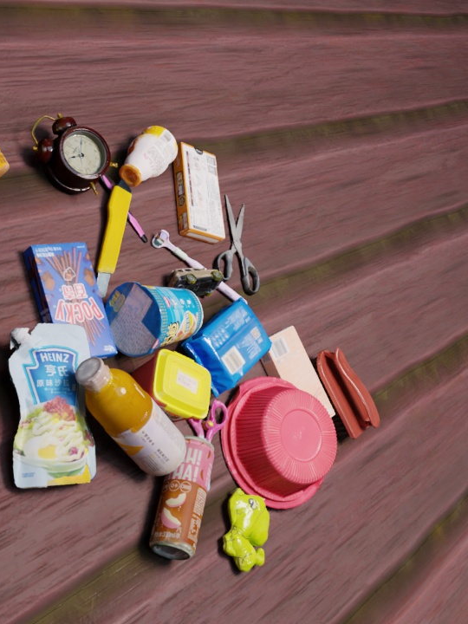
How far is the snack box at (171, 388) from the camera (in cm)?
103.4
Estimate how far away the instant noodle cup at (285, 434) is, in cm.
113.6
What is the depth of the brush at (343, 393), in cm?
127.4
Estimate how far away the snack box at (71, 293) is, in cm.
101.3
